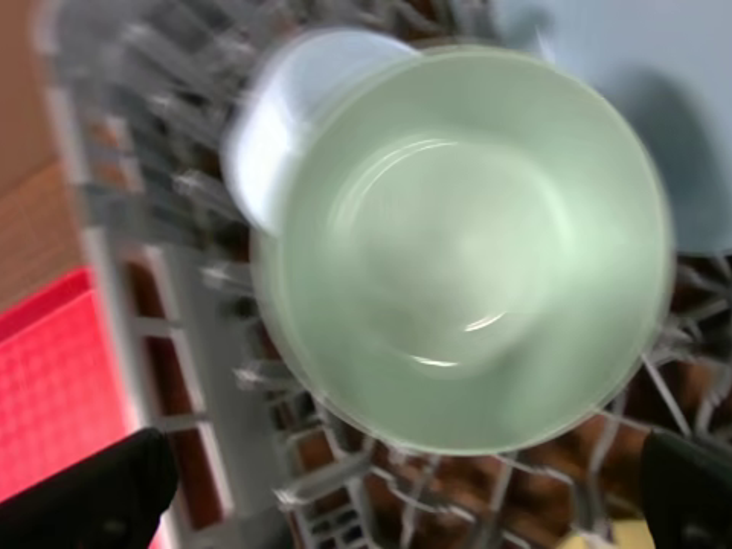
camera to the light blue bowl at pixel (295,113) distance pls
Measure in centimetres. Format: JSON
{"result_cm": 19.3}
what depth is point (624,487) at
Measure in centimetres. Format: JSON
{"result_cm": 23.2}
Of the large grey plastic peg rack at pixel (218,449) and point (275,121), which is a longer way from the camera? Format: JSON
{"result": "large grey plastic peg rack at pixel (218,449)"}
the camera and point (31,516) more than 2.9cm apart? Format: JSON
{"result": true}
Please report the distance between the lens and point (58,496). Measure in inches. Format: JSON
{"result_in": 2.7}
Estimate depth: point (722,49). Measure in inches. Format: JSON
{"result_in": 6.2}
